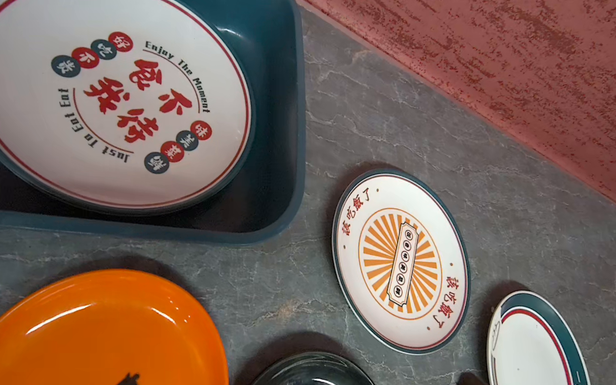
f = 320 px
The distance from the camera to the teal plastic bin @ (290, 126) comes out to 26.5 cm.
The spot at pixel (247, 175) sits 29.2 cm from the camera.
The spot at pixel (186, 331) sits 22.1 cm from the camera.
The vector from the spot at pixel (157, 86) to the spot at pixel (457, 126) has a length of 41.1 cm.
